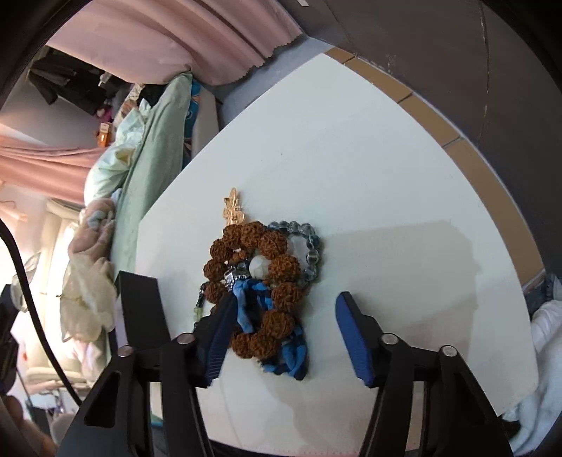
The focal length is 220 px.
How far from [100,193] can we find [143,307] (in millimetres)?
770

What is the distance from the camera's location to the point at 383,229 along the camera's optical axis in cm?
11.6

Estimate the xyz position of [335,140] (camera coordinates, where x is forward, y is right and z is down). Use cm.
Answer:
(15.0, 3.9, -7.8)

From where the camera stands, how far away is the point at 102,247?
490 mm

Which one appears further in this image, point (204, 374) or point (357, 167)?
point (357, 167)

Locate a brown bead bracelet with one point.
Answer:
(281, 267)

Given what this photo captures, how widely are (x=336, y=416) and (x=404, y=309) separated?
0.078m

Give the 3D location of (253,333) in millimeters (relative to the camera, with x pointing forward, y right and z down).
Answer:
(138, -21, 62)

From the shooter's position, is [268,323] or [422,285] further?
[268,323]

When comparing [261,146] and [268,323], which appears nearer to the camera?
[268,323]

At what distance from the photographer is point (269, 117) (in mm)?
207

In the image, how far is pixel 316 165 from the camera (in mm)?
155

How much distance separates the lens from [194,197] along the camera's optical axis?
10.09 inches

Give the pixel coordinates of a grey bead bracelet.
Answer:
[311, 253]

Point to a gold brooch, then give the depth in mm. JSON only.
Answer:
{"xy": [233, 211], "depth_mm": 193}

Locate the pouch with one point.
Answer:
[84, 303]

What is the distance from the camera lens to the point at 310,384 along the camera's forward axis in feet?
0.379

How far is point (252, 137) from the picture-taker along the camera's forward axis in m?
0.216

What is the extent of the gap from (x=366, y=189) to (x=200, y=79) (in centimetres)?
157.5

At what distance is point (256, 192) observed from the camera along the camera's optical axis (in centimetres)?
18.7

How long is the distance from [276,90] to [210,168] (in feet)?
0.421
